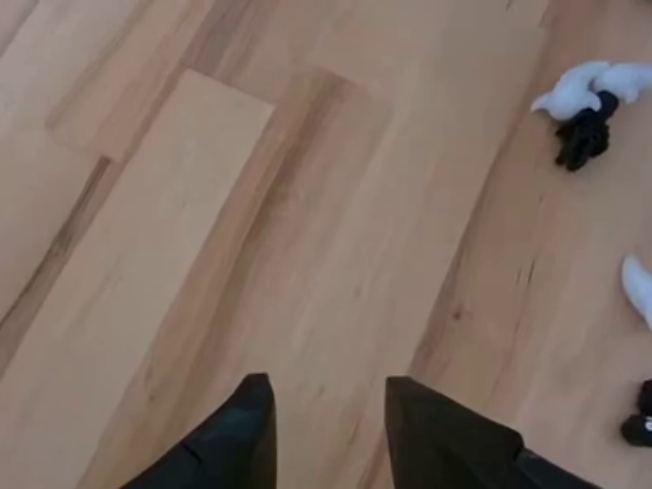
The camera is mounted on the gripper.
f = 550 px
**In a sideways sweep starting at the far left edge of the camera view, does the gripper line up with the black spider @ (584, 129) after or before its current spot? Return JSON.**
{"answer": "after"}

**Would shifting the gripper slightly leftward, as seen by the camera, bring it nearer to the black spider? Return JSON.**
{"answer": "no"}

